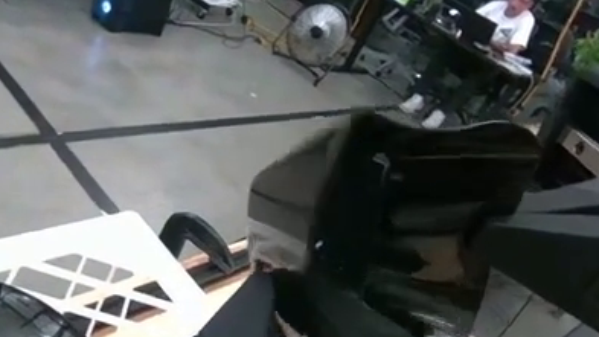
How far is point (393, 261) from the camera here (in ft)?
0.447

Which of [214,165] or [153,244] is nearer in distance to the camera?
[153,244]

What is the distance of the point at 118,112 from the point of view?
97.53 inches

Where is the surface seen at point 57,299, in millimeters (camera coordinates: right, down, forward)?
(-149, 80, 283)

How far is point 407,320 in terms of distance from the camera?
13.6 centimetres

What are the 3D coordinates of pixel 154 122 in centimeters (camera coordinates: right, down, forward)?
(-76.1, -23.8, 255.0)

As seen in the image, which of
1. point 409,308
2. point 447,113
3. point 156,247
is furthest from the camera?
point 447,113

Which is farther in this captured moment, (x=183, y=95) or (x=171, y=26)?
(x=171, y=26)

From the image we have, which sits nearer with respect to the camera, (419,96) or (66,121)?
(66,121)

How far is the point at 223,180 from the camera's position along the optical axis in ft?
7.887

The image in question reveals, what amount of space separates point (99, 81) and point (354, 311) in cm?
285.0

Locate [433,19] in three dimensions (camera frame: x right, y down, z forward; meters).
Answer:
(0.975, -1.092, 3.882)

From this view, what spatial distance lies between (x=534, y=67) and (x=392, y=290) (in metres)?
4.036

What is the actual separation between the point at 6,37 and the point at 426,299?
3.056 m

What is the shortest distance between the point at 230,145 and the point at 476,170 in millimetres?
2605

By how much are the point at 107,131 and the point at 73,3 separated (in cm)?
157.4

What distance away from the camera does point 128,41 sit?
323.3 cm

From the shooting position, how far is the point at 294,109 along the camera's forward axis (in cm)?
351.4

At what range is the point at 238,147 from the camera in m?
2.727

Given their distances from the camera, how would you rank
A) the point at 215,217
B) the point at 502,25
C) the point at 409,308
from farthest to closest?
1. the point at 502,25
2. the point at 215,217
3. the point at 409,308

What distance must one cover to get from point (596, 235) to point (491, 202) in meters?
0.029

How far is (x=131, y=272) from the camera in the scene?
32.4cm

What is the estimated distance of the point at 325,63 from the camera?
4.311 meters
